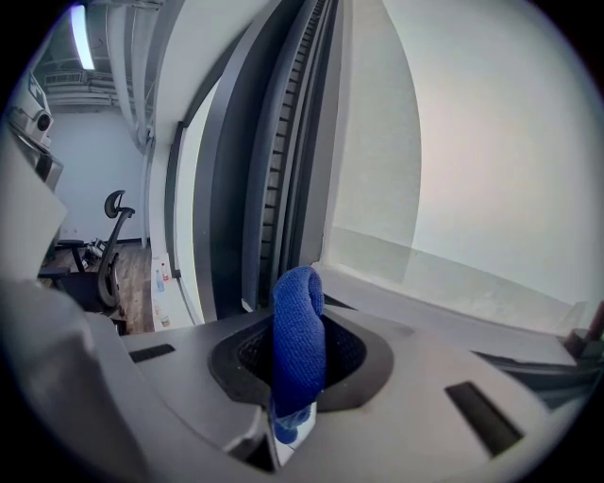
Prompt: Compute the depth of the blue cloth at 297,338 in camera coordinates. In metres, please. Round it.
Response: It's roughly 0.06 m from the lens.

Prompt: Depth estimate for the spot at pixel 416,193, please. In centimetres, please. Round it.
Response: Maybe 11 cm.

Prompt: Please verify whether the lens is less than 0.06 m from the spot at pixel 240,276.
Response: no

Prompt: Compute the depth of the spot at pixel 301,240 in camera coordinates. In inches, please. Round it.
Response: The depth is 5 in.

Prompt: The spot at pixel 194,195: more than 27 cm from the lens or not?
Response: no

